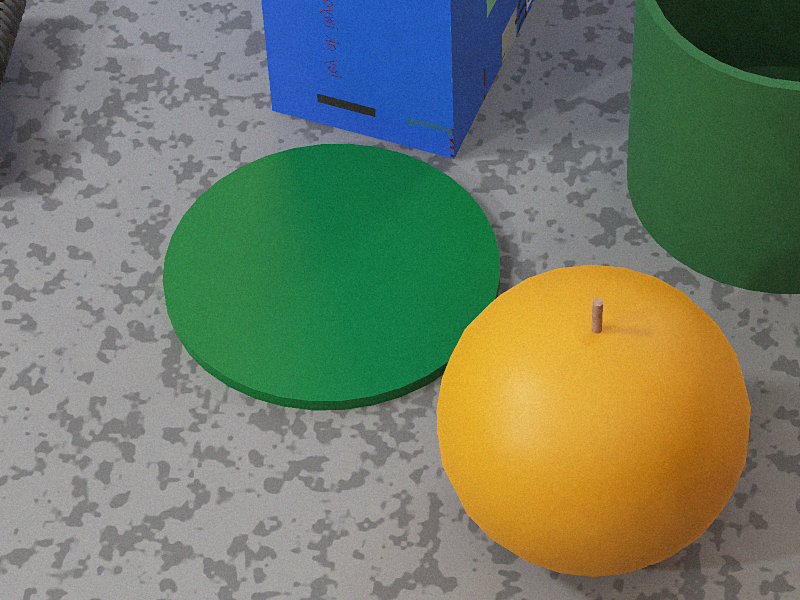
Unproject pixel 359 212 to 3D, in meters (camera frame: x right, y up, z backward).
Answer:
(-0.011, 0.024, -0.737)

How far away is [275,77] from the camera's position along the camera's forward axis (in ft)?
2.48

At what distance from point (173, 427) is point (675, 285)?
0.14m

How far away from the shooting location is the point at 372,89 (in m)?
0.74

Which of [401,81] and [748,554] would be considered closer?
[748,554]

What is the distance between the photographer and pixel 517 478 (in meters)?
0.62

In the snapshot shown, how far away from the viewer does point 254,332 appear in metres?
0.71

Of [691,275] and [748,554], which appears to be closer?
[748,554]

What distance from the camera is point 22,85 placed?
2.554 feet

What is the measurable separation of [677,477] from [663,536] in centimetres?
1.7

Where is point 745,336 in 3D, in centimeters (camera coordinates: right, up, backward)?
(9.3, -1.0, -71.0)

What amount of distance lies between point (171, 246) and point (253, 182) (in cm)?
3.2

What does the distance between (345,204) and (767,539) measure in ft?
0.51

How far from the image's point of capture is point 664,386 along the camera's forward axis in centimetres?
61.6

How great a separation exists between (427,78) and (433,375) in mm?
87

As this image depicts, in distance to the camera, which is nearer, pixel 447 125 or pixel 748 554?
pixel 748 554

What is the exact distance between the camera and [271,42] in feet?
2.44

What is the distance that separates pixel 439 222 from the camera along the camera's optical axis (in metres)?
0.73

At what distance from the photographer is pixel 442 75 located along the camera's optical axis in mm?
728

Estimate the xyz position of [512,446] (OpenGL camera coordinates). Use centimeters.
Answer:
(2.6, -3.4, -61.8)

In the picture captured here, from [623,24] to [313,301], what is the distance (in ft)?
0.46
